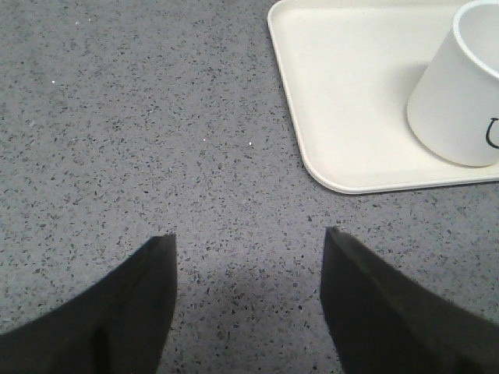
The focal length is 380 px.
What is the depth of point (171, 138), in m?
0.294
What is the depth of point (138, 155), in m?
0.283
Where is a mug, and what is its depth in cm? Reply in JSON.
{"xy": [461, 86], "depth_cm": 25.0}
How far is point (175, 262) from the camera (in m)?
0.119
